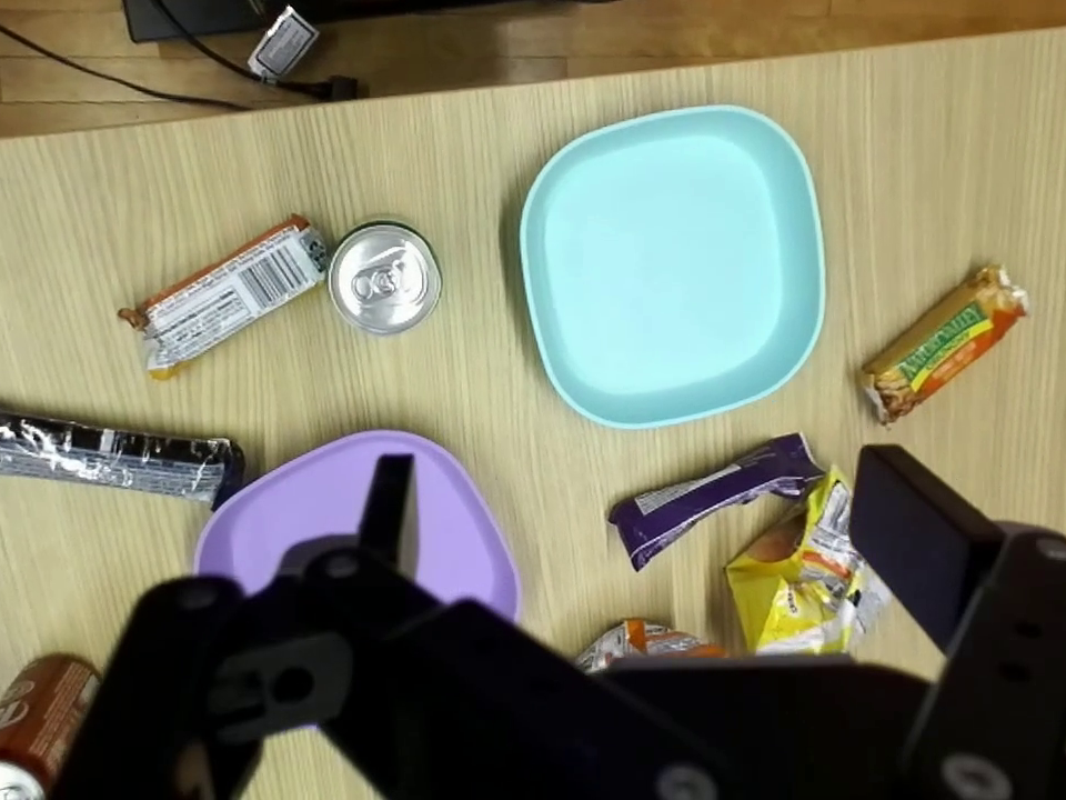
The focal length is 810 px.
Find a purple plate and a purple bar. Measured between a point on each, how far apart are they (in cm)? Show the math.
Purple plate: at (301, 503), depth ≈ 51.8 cm
Purple bar: at (780, 470), depth ≈ 52.5 cm
Difference across the image ≈ 30.9 cm
Depth difference = 52.5 − 51.8 = 0.7 cm
Straight-line distance = √(difference across the image² + depth difference²) = √(30.9² + 0.7²) = 30.9 cm
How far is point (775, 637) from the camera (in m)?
0.527
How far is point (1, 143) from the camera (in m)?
0.451
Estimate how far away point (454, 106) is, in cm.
48.0
